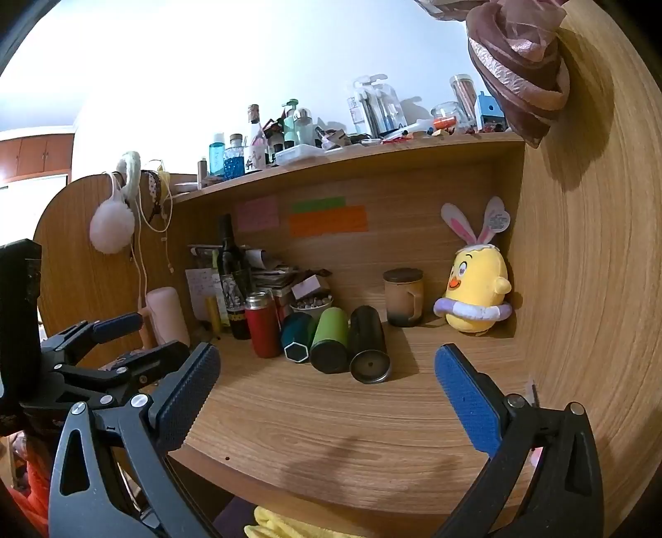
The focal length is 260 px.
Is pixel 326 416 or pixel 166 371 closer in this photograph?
pixel 166 371

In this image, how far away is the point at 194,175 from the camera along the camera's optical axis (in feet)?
2.122

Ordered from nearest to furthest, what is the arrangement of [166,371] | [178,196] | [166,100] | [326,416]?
[166,371]
[326,416]
[178,196]
[166,100]

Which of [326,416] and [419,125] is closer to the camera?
[326,416]

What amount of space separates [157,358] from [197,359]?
0.058 metres

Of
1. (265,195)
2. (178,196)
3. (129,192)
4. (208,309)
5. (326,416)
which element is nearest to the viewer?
(326,416)

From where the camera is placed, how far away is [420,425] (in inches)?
10.36

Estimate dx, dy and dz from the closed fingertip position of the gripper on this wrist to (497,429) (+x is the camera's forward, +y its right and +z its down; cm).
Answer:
(-7.4, 5.3, 1.1)

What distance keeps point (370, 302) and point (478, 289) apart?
0.982 feet

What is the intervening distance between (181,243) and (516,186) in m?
0.783

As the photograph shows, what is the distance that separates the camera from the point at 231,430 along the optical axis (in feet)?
0.942

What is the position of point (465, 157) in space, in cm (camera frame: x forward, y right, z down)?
(39.5, 26.7, -22.4)

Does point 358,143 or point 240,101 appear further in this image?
point 240,101

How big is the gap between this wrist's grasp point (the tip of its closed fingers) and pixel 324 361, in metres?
0.301

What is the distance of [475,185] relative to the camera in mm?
486

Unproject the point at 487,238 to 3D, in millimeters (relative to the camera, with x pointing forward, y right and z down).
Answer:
(440, 328, -76)

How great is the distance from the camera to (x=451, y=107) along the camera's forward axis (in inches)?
14.52

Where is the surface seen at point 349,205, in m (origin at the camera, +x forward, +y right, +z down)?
(0.611, 0.059, -0.171)

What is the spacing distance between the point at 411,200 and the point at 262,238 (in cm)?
42.2

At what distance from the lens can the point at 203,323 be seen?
66.9cm

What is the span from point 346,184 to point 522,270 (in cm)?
44.0

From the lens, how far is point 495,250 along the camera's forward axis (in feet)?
1.343

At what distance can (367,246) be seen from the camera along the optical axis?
0.620 m

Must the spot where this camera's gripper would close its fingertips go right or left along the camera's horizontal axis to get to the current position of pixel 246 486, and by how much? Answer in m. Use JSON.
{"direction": "left", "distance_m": 0.088}

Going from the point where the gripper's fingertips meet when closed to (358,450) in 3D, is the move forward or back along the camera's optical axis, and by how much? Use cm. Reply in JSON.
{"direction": "forward", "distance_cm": 11.4}

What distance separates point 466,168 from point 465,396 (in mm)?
566

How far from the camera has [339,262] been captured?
658 millimetres
